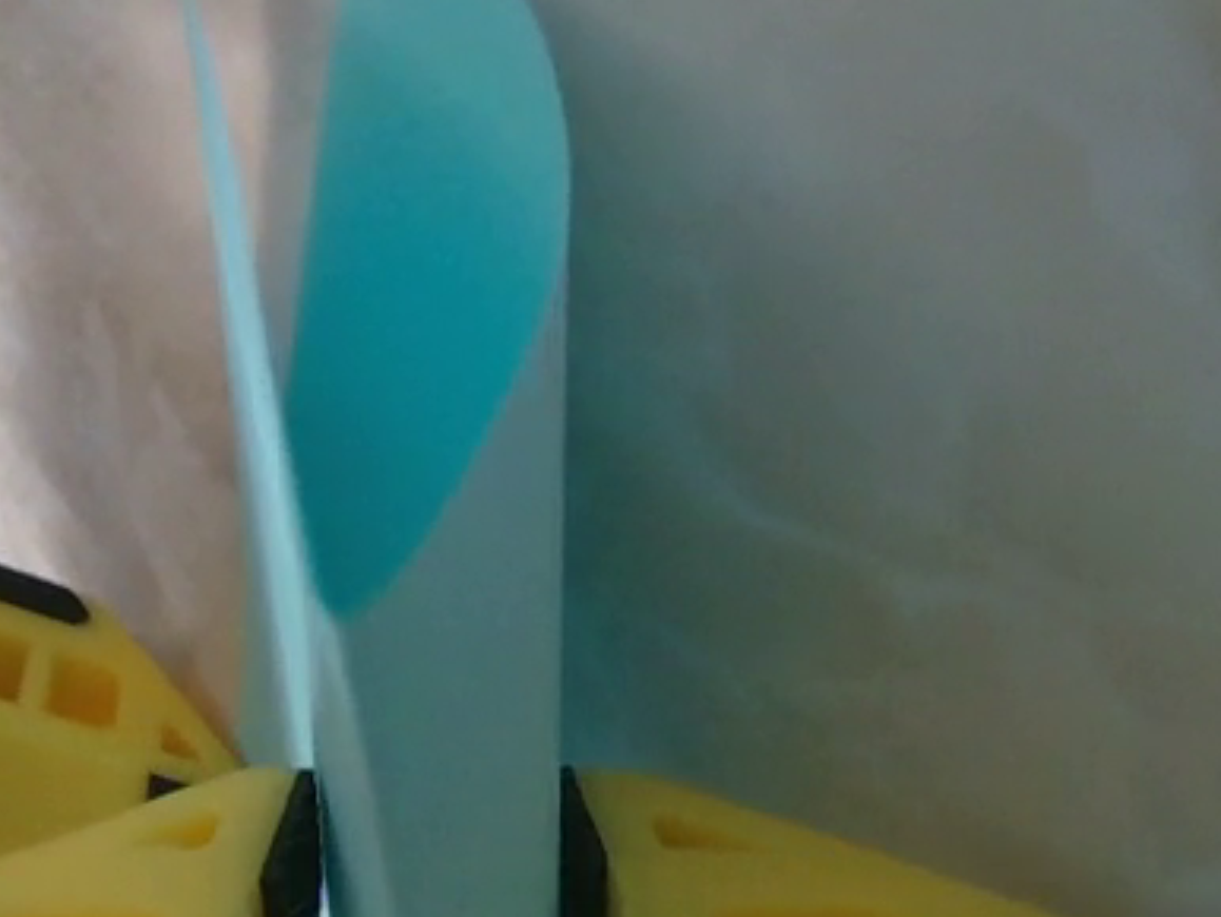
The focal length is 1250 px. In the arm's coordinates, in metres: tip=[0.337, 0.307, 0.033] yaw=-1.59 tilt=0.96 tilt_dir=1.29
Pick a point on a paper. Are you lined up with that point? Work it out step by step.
Paper: at (469, 573)
Going straight down, the gripper lands at: (439, 828)
Error right in the image ~ -0.005 m (as if seen from straight overhead; perspective puts the point's pixel right of the landing spot)
Error up in the image ~ 0.017 m
Image right, in the arm's axes = (cos(yaw), sin(yaw)) = (cos(-1.59), sin(-1.59)) = (-0.019, -1.000)
Image up, in the arm's axes = (-sin(yaw), cos(yaw)) = (1.000, -0.019)
Move = error right * image right + error up * image up = -0.005 * (-0.019, -1.000) + 0.017 * (1.000, -0.019) = (0.017, 0.005) m
Goal = tip + move = (0.337, 0.307) + (0.017, 0.005) = (0.354, 0.312) m
Length of the move = sqrt(0.017**2 + 0.005**2) = 0.018 m
Lined up (within 0.02 m)? 0.018 < 0.02, so yes
